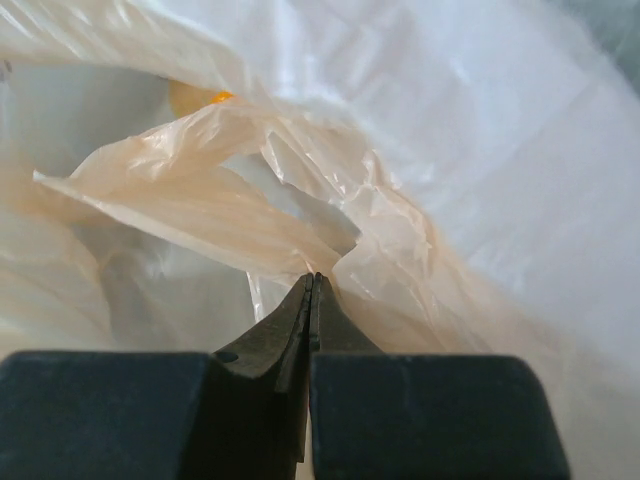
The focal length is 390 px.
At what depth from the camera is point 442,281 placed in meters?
0.152

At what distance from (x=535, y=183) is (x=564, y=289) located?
0.128 ft

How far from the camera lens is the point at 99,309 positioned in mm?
219

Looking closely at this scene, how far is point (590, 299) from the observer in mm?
135

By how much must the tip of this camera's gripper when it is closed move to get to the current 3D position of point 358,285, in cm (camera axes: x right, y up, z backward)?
(1.7, 0.0, -0.6)

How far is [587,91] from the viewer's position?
137mm

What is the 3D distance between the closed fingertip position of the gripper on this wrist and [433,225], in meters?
0.052

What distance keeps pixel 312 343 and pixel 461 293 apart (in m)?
0.082

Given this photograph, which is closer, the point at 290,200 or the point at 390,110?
the point at 390,110

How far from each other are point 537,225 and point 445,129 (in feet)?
0.162

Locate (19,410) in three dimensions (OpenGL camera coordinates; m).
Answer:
(-0.025, -0.014, -0.031)

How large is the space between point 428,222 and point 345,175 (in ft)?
0.135

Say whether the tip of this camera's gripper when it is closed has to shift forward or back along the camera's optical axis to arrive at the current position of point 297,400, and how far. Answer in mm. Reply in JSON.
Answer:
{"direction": "back", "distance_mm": 103}

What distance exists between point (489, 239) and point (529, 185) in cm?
2.4

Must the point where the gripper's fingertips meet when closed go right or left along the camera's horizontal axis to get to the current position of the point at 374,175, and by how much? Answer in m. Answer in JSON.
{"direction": "right", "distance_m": 0.025}

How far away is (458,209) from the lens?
0.493ft

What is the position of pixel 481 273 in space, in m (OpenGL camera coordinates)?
(0.057, -0.013, -0.146)

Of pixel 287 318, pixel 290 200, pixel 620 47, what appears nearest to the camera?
pixel 287 318

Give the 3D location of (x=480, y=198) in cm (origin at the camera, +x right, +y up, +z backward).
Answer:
(5.7, 1.5, -14.7)

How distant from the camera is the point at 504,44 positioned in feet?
0.467

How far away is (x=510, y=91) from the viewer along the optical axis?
0.144 metres

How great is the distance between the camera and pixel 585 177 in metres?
0.137

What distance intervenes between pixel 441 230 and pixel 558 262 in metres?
0.042

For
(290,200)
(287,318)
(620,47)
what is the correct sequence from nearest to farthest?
(287,318), (620,47), (290,200)

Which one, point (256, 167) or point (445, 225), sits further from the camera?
point (256, 167)

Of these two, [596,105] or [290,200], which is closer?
[596,105]

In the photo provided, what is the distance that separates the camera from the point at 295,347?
8.4cm
